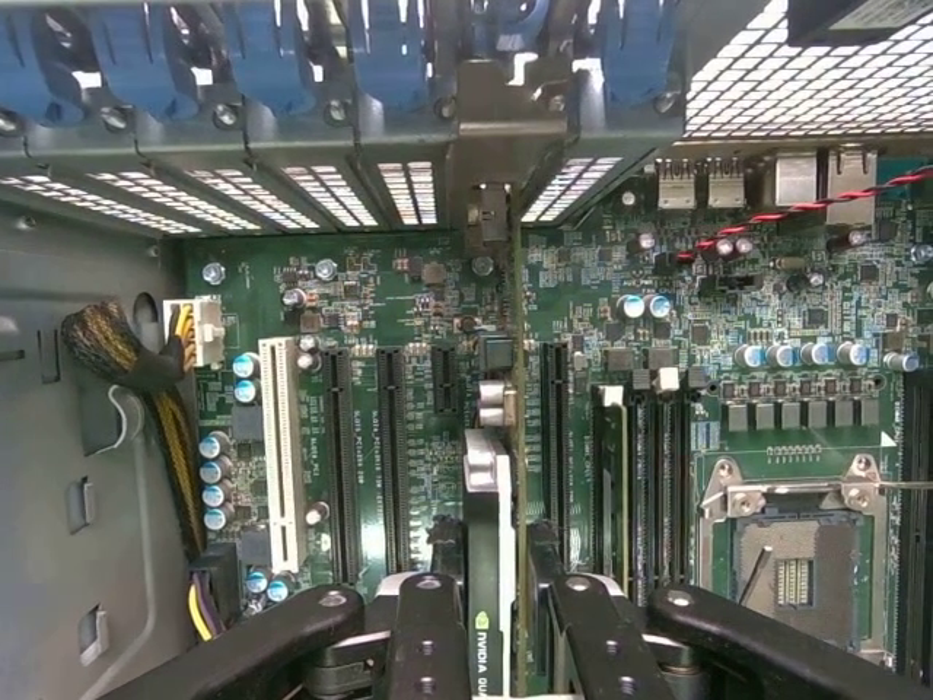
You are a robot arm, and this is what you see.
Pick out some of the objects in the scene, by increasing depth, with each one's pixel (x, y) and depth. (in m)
black yellow power cable: [99, 336], 0.148 m
black yellow power cable: [201, 627], 0.188 m
green motherboard: [716, 425], 0.224 m

